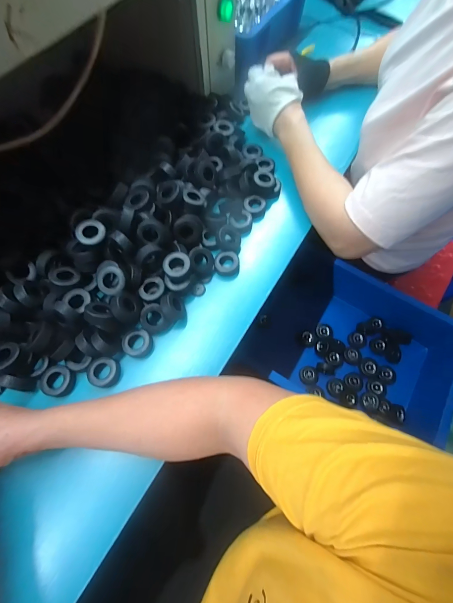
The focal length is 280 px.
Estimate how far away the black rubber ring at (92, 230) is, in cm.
38.0
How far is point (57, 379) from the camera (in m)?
0.35
